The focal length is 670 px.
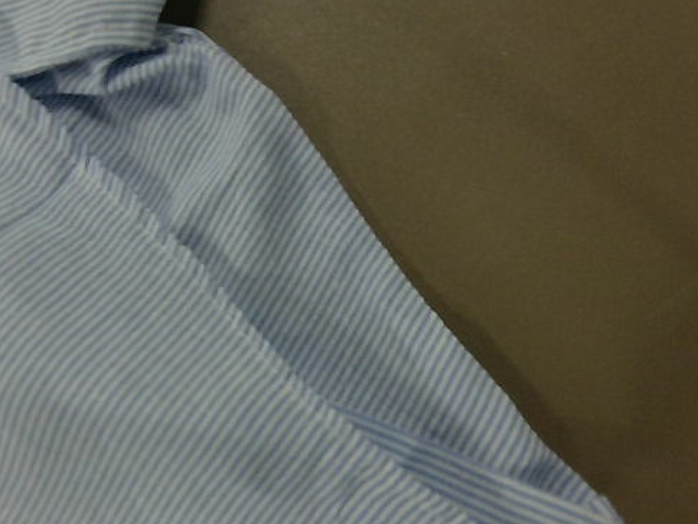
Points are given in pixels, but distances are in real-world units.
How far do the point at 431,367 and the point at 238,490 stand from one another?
0.058 m

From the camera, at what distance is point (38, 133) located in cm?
19.3

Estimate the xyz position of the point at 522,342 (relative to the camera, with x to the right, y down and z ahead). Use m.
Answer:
(0.045, 0.021, 0.178)

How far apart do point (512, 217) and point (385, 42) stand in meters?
0.062

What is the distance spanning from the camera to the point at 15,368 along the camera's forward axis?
0.571 feet

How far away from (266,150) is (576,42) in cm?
9.0

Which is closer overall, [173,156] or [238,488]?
[238,488]

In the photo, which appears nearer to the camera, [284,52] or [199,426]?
[199,426]

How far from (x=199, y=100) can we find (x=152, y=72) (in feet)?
0.051

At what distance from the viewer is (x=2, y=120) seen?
0.191 metres

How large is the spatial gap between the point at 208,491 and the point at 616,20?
6.48 inches

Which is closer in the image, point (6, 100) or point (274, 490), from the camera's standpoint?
point (274, 490)

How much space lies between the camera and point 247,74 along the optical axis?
188 mm

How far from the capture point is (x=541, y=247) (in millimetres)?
179

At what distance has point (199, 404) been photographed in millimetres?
171

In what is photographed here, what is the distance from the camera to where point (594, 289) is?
177 mm

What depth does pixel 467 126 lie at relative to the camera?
185mm

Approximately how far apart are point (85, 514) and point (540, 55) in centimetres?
17.1

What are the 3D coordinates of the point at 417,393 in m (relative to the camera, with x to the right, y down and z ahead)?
(0.018, 0.034, 0.177)

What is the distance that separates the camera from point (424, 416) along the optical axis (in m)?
0.177

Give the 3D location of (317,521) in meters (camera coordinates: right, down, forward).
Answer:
(-0.008, 0.064, 0.167)
